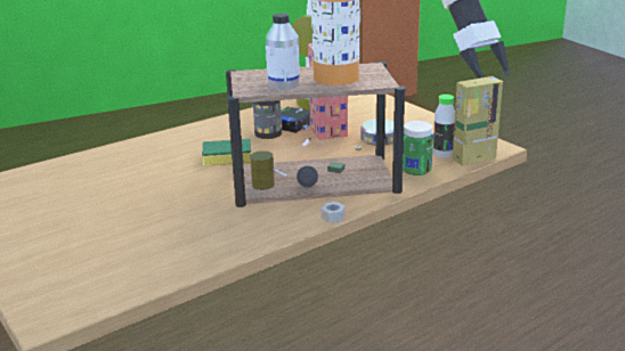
A string stretched from the sponge located at <222, 152> to the box located at <294, 119> would measure 0.2 m.
As the crow flies, the bottle located at <282, 54> to the point at <313, 194> is 0.3 m.
The camera sees the bottle located at <282, 54> at a depth of 1.3 m.
As the crow flies, the point at <140, 165> to the point at <464, 117> is 0.7 m.
The estimated depth of the sponge located at <222, 152> from the camera is 1.5 m.
Seen from the camera, the box located at <294, 119> lies at a depth of 1.7 m.
From the viewpoint of this photo, the point at <79, 278> is 1.2 m away.
